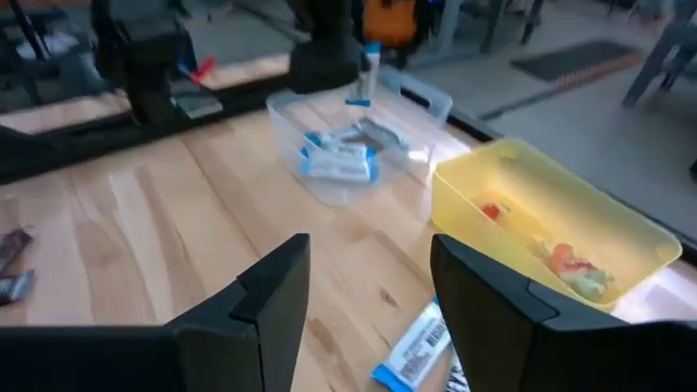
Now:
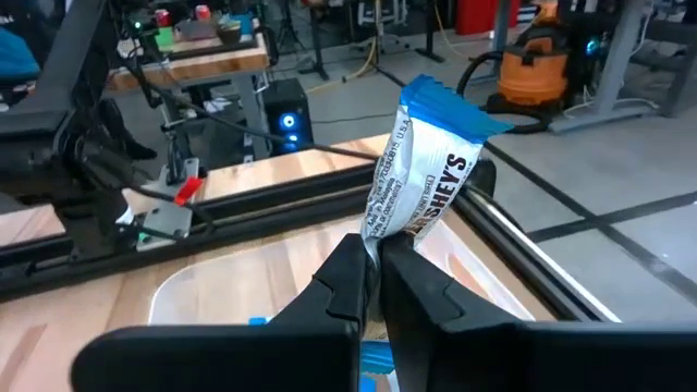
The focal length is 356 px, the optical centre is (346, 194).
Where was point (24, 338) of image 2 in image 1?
[138, 173]
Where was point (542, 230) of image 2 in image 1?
hidden
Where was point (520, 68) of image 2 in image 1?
[380, 9]
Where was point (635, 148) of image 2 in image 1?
[466, 79]
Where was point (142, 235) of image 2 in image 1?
[185, 108]
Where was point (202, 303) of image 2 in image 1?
[254, 142]
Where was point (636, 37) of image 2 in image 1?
out of view
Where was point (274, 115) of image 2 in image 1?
hidden
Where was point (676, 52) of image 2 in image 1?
[489, 3]
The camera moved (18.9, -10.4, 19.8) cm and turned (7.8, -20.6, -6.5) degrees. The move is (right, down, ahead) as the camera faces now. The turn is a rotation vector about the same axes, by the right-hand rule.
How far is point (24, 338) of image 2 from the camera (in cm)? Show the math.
Match in image 1: (138, 173)
Lens distortion: small
Without the rotation = (138, 173) rotated by (-7.8, 20.6, 6.5) degrees = (286, 208)
Disparity in x = 286 - 24 = 262 px
Pixels from centre = 286 - 346 = -60 px
Depth = (focal length * move right - pixels from centre * move ahead) / disparity = (356 * 18.9 - (-60) * 19.8) / 262 = (6728.4 - (-1188)) / 262 = 7916.4 / 262 = 30.2 cm
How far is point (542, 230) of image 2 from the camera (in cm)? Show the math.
Match in image 1: hidden, so can't triangulate
Depth ~ 152.8 cm
